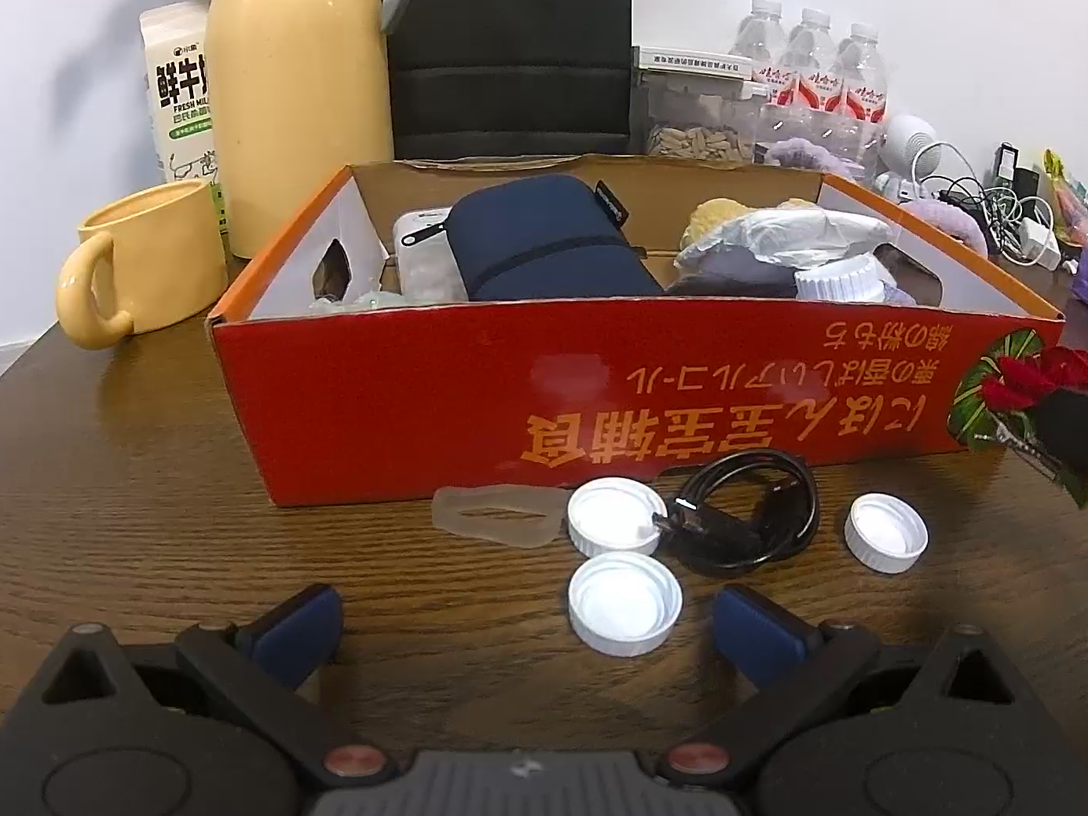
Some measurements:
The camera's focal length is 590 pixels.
The yellow mug vs the white bottle cap at <621, 599>: which is smaller in real life? -> The white bottle cap.
Please say whether the red box at <416, 400> appears left or right of the white bottle cap at <621, 599> in the photo. -> Left.
To bring the yellow mug to the navy pouch, is the motion to the right or to the left in the image? -> Right.
So to get the yellow mug to the white bottle cap at <621, 599>, are we moving it closer to the camera or farther from the camera? -> Closer.
If the gripper picked up the red box at <416, 400>, would it bring it closer to the camera or farther from the camera to place it at the yellow mug? -> Farther.
is the white bottle cap at <621, 599> down or up from the yellow mug in the frame -> Down.
